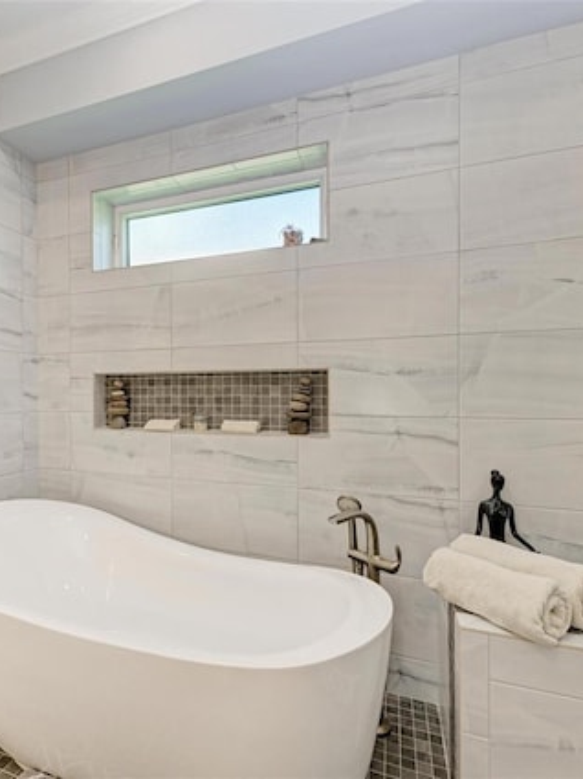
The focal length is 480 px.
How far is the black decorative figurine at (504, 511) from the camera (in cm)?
161.1
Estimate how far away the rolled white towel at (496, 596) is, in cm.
123.9
